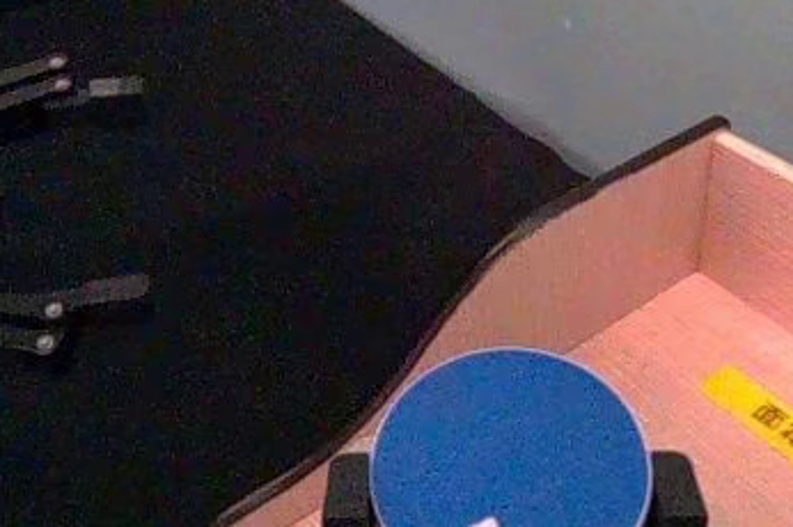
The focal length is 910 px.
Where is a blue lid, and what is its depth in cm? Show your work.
Location: (512, 470)
Edge pixels: (370, 475), (649, 475)
Span in pixels = 649 − 370 = 279 px
Physical span ≈ 4.6 cm
Distance = focal length × physical span ÷ span in pixels = 910 × 4.6 ÷ 279 = 15.0 cm
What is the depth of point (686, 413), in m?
0.251
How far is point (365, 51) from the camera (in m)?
0.607
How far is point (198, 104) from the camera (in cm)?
56.8
